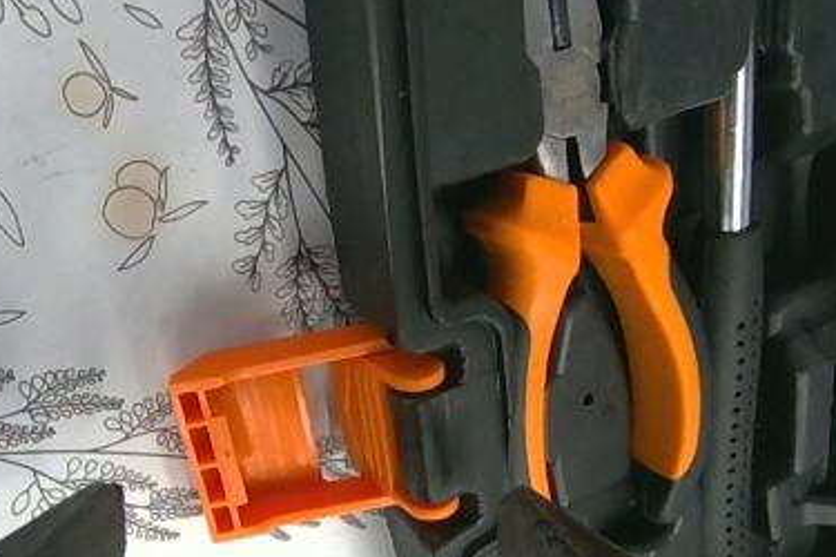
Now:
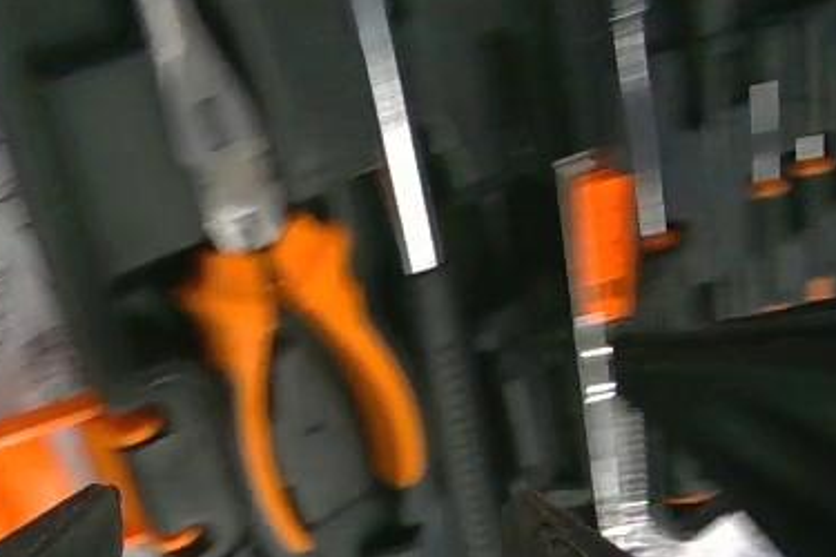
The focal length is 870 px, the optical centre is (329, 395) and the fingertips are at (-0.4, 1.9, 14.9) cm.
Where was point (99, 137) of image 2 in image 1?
[442, 14]
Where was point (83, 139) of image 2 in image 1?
[424, 14]
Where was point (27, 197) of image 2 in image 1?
[329, 85]
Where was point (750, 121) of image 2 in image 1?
out of view
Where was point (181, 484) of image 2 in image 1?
[457, 445]
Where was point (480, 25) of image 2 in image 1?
out of view
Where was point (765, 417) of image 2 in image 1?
out of view
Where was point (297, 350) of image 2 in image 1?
[585, 306]
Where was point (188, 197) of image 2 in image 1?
[526, 103]
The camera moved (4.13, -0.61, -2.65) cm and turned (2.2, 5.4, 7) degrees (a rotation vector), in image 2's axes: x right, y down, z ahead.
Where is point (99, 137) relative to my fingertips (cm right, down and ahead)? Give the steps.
Match in image 1: (442, 14)
Lens distortion: small
Corrected for the turn = (442, 14) rotated by (-2.2, -5.4, -7) degrees = (314, 49)
Parallax in x = 314 - 99 = 215 px
Pixels from centre = 314 - 329 = -15 px
Depth = (focal length * move right - pixels from centre * move ahead) / parallax = (870 * 4.13 - (-15) * (-2.65)) / 215 = (3593.1 - 39.75) / 215 = 3553.35 / 215 = 16.5 cm
Right of the camera = (x - centre x) * depth / focal length = (99 - 329) * 16.5 / 870 = -4.4 cm
Down from the camera = (y - centre y) * depth / focal length = (137 - 395) * 16.5 / 870 = -4.9 cm
From the fingertips = (right, down, depth) - fingertips = (-4.4, -4.9, 16.5) - (-0.4, 1.9, 14.9) = (-4.0, -6.8, 1.6) cm
Is that point where the fingertips would close? no
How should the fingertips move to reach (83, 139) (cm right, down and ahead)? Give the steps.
Match in image 1: (424, 14)
Lens distortion: small
Corrected for the turn = (424, 14) rotated by (-2.2, -5.4, -7) degrees = (297, 51)
Parallax in x = 297 - 83 = 214 px
Pixels from centre = 297 - 329 = -32 px
Depth = (focal length * move right - pixels from centre * move ahead) / parallax = (870 * 4.13 - (-32) * (-2.65)) / 214 = (3593.1 - 84.8) / 214 = 3508.3 / 214 = 16.4 cm
Right of the camera = (x - centre x) * depth / focal length = (83 - 329) * 16.4 / 870 = -4.6 cm
Down from the camera = (y - centre y) * depth / focal length = (139 - 395) * 16.4 / 870 = -4.8 cm
From the fingertips = (right, down, depth) - fingertips = (-4.6, -4.8, 16.4) - (-0.4, 1.9, 14.9) = (-4.2, -6.7, 1.5) cm
Is that point where the fingertips would close? no
